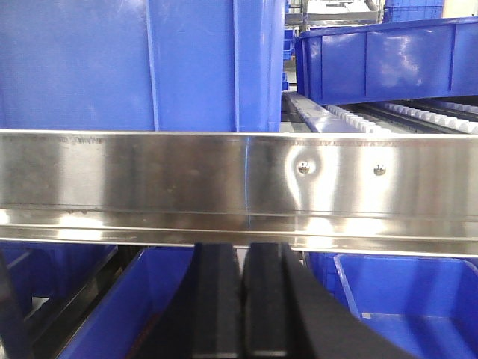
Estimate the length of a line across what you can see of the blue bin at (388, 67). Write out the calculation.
Real size ≈ 16.7 cm
Edge pixels: (385, 24), (391, 99)
Size in pixels = √((391 - 385)² + (99 - 24)²) = 75 px
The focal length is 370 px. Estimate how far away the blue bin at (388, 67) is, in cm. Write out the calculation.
Distance = focal length · real size / size in pixels = 370 · 16.7 / 75 = 82.4 cm
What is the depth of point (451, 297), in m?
0.939
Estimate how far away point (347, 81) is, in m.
0.865
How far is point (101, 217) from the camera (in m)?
0.323
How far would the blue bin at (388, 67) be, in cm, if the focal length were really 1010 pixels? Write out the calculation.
Distance = focal length · real size / size in pixels = 1010 · 16.7 / 75 = 224.9 cm
